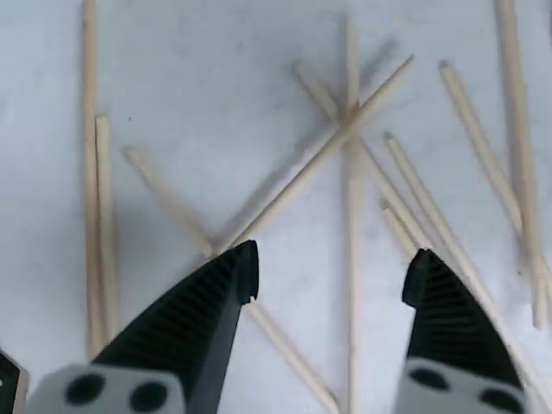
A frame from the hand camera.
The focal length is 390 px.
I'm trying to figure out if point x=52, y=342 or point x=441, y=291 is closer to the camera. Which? Point x=441, y=291, by the look of it.
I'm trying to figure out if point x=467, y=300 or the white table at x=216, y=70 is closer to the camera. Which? Point x=467, y=300, by the look of it.
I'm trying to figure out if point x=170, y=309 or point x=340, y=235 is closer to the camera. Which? Point x=170, y=309, by the look of it.
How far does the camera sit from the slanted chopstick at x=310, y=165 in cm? I'd say 18.6 centimetres.
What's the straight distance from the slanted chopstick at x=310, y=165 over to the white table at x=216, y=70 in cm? Close to 6.2 centimetres.
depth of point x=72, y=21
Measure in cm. Its depth is about 17.7 centimetres.
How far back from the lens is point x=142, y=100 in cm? 18.1 centimetres.
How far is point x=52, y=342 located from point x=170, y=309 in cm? It comes to 13.1 centimetres.
